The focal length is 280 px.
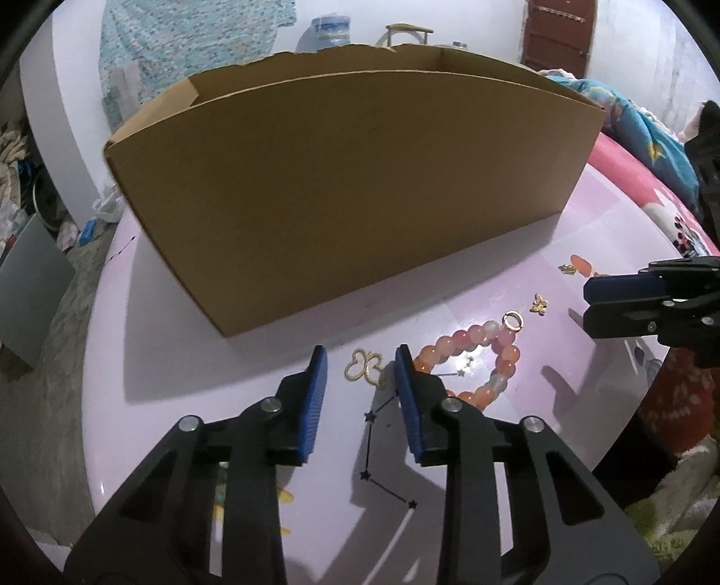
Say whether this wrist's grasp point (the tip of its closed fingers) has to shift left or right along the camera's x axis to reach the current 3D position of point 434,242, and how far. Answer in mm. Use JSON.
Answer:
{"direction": "right", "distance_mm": 40}

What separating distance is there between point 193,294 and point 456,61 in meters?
0.35

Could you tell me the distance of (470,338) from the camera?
0.14 metres

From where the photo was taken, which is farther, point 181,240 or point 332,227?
point 332,227

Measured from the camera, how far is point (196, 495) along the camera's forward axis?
47 millimetres

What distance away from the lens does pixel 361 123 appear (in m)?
0.08

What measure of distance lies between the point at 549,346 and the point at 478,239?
0.08 metres

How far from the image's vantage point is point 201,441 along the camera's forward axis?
2.40 inches

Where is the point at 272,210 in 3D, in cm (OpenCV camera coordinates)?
(-3.1, -2.6, 9.0)

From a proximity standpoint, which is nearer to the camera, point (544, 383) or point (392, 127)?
point (392, 127)

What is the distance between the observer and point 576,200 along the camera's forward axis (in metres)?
0.22

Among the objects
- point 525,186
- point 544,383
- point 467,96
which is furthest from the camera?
point 525,186

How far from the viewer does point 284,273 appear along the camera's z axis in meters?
0.12

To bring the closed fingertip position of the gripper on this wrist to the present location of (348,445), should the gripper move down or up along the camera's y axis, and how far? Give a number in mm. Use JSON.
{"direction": "down", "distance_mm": 33}

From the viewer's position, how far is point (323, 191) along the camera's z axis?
93 millimetres

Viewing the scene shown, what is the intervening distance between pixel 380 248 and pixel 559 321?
0.393 ft

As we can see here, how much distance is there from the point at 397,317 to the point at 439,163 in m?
0.08

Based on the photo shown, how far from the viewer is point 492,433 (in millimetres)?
65

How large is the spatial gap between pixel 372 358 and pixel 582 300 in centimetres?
15.1

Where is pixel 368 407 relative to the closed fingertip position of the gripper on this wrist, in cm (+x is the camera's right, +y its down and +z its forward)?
(0.3, 1.8, -1.6)

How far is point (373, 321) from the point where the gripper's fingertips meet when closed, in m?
0.02

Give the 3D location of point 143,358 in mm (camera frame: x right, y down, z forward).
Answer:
(-129, 42, 123)

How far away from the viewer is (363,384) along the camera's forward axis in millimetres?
122

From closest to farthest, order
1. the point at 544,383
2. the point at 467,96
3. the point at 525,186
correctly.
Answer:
the point at 467,96 → the point at 544,383 → the point at 525,186

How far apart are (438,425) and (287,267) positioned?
0.09 m

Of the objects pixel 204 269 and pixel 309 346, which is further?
pixel 309 346

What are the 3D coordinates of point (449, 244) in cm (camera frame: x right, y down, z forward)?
(5.2, -2.6, 15.8)
